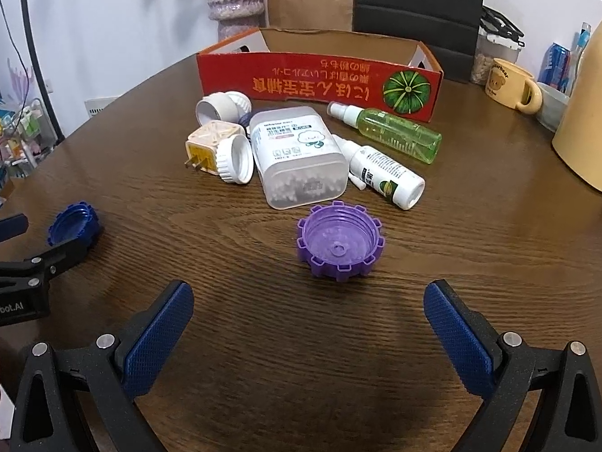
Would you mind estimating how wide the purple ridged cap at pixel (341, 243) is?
2.0 in
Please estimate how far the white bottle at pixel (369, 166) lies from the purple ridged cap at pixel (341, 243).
I get 2.8 in.
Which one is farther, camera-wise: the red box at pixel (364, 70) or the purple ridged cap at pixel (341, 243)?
The red box.
